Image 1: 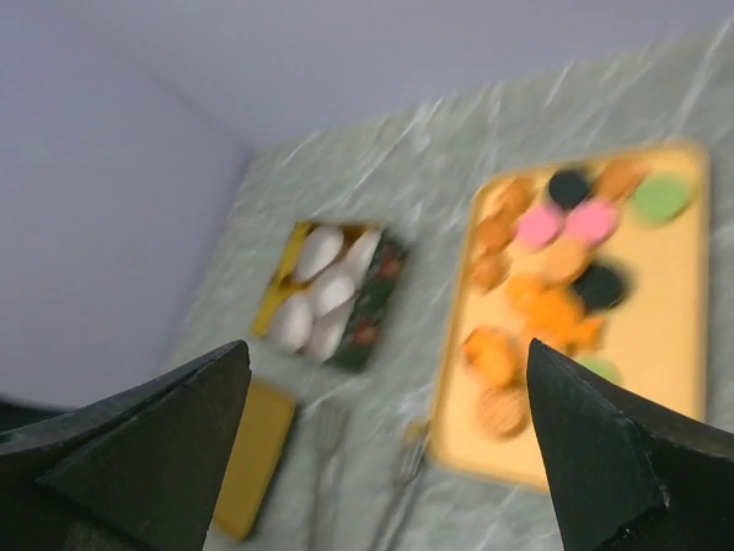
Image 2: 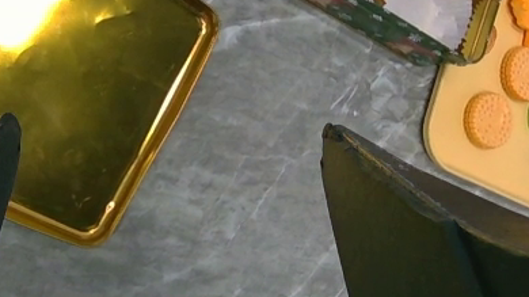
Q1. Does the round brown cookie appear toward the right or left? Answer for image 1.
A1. Right

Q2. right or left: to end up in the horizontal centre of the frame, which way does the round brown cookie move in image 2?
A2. Left

